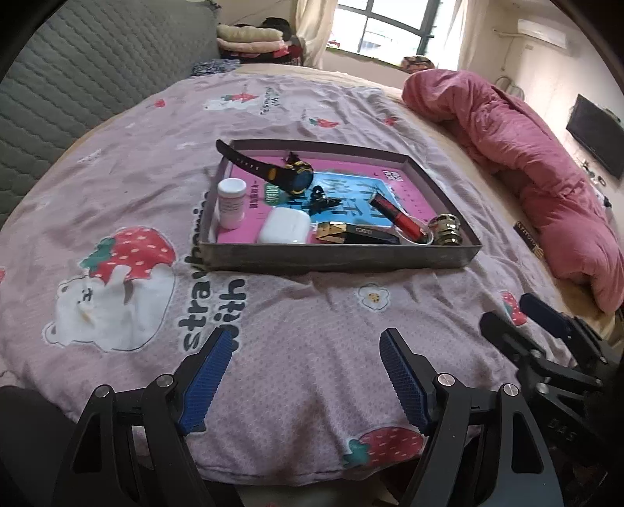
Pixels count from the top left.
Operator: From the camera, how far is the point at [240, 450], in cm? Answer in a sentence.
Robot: The depth of the point at [240, 450] is 12.8 cm.
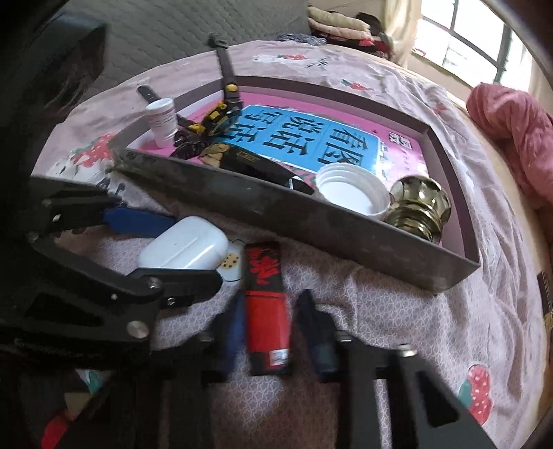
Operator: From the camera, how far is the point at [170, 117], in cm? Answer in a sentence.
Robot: The depth of the point at [170, 117] is 15.4 cm.
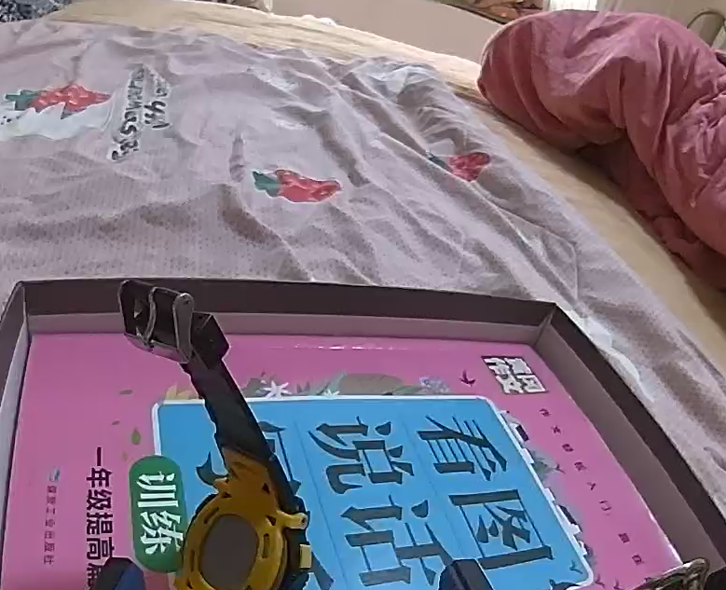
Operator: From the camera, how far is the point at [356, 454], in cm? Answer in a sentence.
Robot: The depth of the point at [356, 454] is 23.1 cm.
